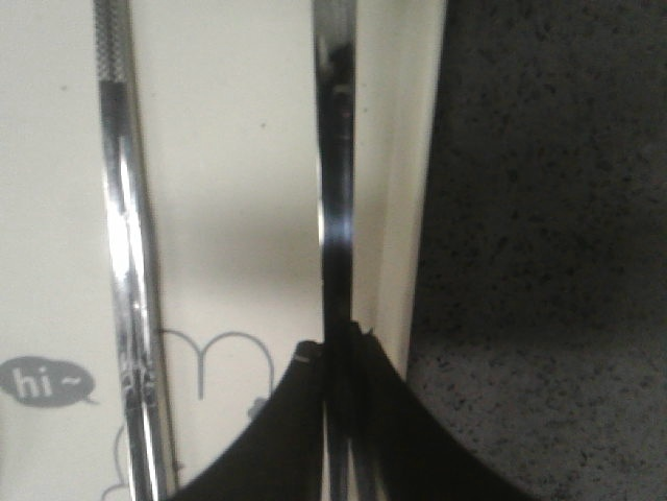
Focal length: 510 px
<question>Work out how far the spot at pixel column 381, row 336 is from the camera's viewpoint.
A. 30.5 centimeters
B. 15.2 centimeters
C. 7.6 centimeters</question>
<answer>B.</answer>
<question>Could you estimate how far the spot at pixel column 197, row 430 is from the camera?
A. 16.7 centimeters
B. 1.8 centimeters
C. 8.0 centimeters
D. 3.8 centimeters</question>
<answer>A.</answer>
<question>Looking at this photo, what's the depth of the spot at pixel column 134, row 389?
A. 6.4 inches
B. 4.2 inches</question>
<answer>A.</answer>
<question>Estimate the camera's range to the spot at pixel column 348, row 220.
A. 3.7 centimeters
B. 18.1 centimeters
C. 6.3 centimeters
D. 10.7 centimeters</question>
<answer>D.</answer>
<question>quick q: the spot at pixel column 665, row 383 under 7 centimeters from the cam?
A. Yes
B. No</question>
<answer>B.</answer>
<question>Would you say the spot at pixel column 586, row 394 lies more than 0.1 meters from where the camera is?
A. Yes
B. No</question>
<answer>A.</answer>
